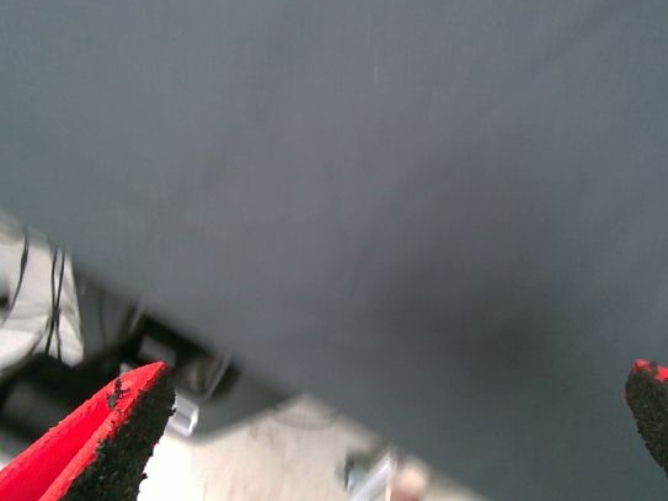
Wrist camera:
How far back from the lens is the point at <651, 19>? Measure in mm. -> Approximately 214 mm
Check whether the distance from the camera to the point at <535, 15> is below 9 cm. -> No
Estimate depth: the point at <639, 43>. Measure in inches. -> Approximately 8.6 in
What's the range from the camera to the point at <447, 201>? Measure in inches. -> Approximately 9.7 in
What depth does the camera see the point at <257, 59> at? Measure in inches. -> Approximately 9.7 in
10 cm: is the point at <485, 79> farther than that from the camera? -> Yes
